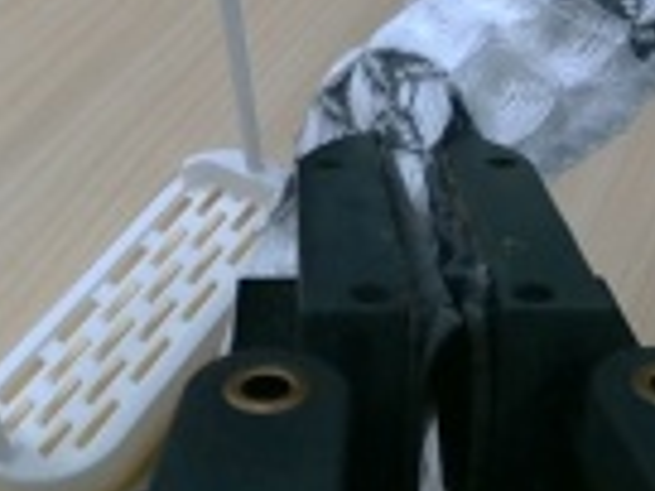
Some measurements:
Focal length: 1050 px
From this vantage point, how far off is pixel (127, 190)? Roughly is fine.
47 centimeters from the camera.
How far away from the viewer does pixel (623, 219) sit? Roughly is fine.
45 centimeters from the camera.
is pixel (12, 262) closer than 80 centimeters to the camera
yep
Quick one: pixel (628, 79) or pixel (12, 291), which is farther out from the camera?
The farther one is pixel (12, 291).
